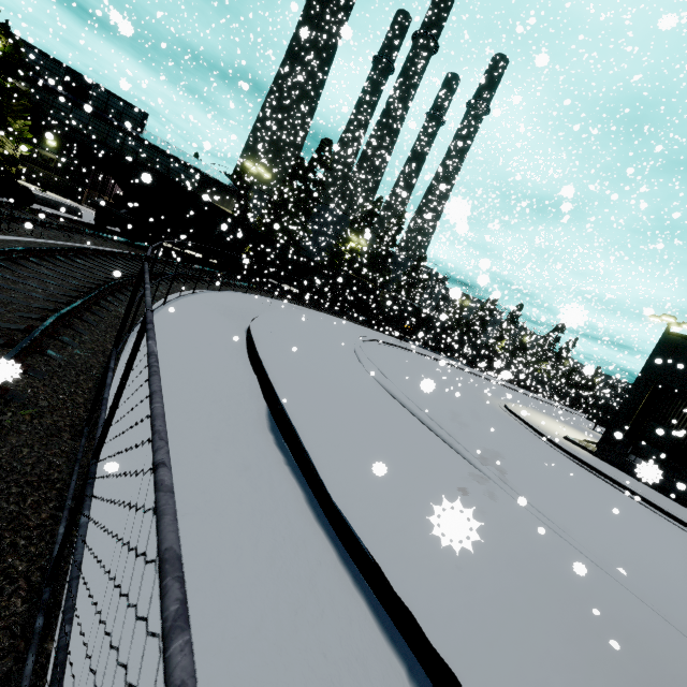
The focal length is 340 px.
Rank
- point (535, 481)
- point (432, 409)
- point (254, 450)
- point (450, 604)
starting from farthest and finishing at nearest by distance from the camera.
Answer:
point (432, 409) > point (535, 481) > point (254, 450) > point (450, 604)

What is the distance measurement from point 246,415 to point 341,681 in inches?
166

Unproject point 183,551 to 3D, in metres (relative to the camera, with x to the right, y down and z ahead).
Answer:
(-1.44, 1.86, 3.08)

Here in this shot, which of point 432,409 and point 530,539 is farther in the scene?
point 432,409

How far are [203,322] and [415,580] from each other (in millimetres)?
9413

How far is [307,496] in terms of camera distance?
16.8 feet

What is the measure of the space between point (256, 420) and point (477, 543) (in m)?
4.15

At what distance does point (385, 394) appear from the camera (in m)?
11.6

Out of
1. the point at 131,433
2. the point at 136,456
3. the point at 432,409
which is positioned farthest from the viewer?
the point at 432,409

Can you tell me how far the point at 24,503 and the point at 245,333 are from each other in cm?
992

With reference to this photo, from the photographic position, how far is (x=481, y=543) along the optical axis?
5133 millimetres

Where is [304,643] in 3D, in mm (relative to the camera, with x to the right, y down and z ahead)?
(-313, 2400, 2748)

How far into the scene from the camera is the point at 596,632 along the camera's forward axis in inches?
169

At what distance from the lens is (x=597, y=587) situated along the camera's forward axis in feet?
17.7

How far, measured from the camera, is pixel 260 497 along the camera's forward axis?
13.7ft

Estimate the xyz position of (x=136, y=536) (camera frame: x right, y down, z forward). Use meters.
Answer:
(-1.82, 1.70, 3.03)

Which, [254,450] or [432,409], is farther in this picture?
[432,409]

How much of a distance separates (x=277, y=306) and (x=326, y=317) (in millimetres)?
6930

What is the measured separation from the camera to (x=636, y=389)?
18984 millimetres

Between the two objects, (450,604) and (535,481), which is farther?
(535,481)

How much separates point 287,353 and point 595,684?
30.4ft

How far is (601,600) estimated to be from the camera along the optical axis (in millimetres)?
5109

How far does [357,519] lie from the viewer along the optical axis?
4375 mm
